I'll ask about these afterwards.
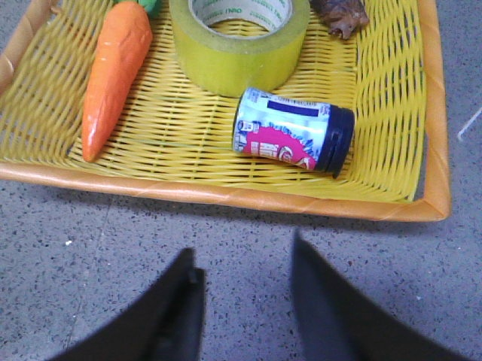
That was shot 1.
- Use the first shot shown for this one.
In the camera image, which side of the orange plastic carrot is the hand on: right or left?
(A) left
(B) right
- (B) right
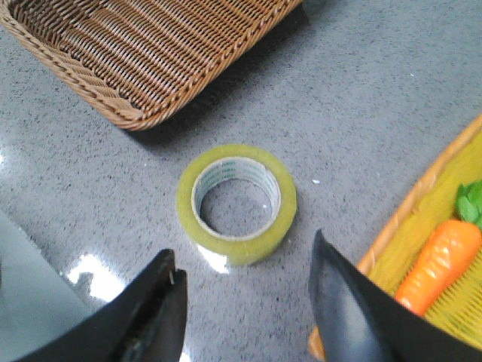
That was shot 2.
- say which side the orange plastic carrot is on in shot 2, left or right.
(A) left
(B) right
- (B) right
